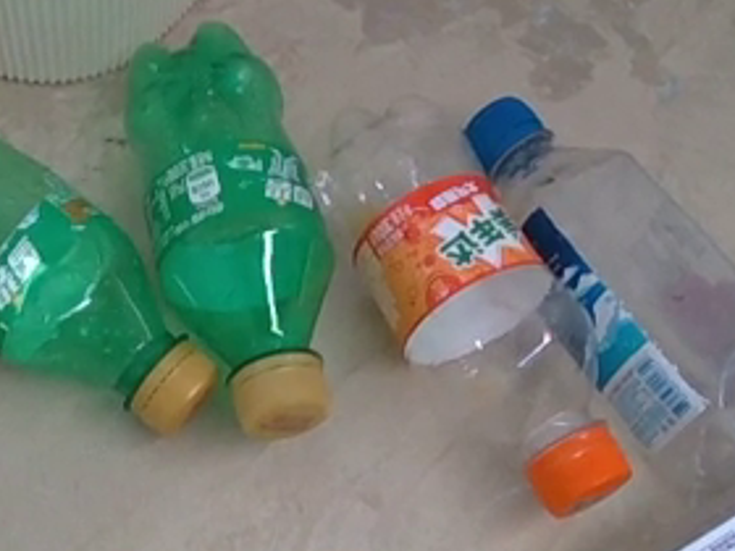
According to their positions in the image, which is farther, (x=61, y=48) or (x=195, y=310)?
(x=61, y=48)

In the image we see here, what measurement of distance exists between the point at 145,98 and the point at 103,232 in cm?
6.7

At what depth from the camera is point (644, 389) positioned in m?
0.356

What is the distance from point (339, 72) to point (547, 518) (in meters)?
0.219

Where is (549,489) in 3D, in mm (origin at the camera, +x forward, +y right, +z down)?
(329, 57, 67)

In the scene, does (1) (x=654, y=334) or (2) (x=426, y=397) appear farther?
(2) (x=426, y=397)

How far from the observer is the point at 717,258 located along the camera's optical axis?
1.223ft

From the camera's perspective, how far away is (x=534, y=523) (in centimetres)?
35.7

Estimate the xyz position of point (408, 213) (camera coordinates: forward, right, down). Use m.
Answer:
(0.354, 0.013, -0.021)

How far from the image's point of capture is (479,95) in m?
0.473

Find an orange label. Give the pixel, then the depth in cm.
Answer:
(450, 261), 34.4 cm

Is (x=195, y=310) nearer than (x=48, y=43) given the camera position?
Yes

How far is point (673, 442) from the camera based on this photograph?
0.356 meters

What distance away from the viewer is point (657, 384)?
1.153 ft

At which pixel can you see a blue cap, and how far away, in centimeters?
[505, 132], 40.7 centimeters

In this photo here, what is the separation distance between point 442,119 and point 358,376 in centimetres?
10.7

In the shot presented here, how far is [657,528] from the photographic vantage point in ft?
1.194

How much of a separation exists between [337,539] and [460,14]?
0.901ft

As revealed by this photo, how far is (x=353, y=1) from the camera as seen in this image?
0.497 metres
